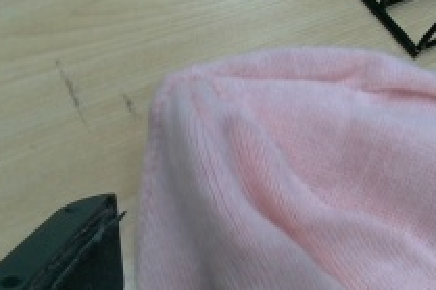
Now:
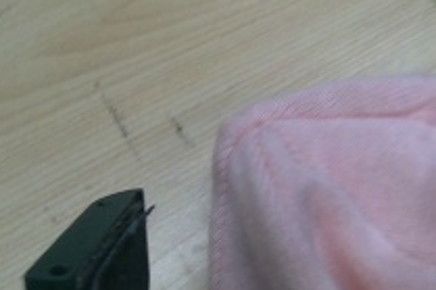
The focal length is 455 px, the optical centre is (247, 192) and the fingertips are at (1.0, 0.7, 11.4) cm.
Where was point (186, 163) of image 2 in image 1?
[133, 132]
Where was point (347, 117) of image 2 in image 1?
[278, 79]
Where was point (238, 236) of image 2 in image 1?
[168, 178]
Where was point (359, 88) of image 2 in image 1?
[290, 53]
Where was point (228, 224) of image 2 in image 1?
[159, 168]
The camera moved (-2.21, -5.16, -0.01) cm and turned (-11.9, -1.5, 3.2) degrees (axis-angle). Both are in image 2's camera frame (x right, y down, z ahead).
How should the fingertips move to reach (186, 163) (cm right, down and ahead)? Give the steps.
In image 1: (133, 132)
Lens distortion: small
Without the rotation = (133, 132) rotated by (11.9, 1.5, -3.2) degrees = (134, 39)
Disparity in y = 39 − 163 = -124 px
Pixels from centre = 39 − 192 = -153 px
Depth = (focal length × move down − pixels from centre × move ahead) / disparity = (455 × (-5.16) − (-153) × (-0.01)) / (-124) = (-2347.8 − 1.53) / (-124) = -2349.33 / (-124) = 18.9 cm
Right of the camera = (x − centre x) × depth / focal length = (186 − 247) × 18.9 / 455 = -2.5 cm
Down from the camera = (y − centre y) × depth / focal length = (163 − 192) × 18.9 / 455 = -1.2 cm
Offset = (right, down, depth) − fingertips = (-2.5, -1.2, 18.9) − (1.0, 0.7, 11.4) = (-3.5, -1.9, 7.5) cm
If I closed now, would that point be between the fingertips? no
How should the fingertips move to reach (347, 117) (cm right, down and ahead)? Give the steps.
In image 1: (278, 79)
Lens distortion: small
Without the rotation = (278, 79) rotated by (11.9, 1.5, -3.2) degrees = (283, -31)
Disparity in y = -31 − 117 = -148 px
Pixels from centre = -31 − 192 = -223 px
Depth = (focal length × move down − pixels from centre × move ahead) / disparity = (455 × (-5.16) − (-223) × (-0.01)) / (-148) = (-2347.8 − 2.23) / (-148) = -2350.03 / (-148) = 15.9 cm
Right of the camera = (x − centre x) × depth / focal length = (347 − 247) × 15.9 / 455 = 3.5 cm
Down from the camera = (y − centre y) × depth / focal length = (117 − 192) × 15.9 / 455 = -2.6 cm
Offset = (right, down, depth) − fingertips = (3.5, -2.6, 15.9) − (1.0, 0.7, 11.4) = (2.5, -3.3, 4.5) cm
If I closed now, would that point be between the fingertips? no
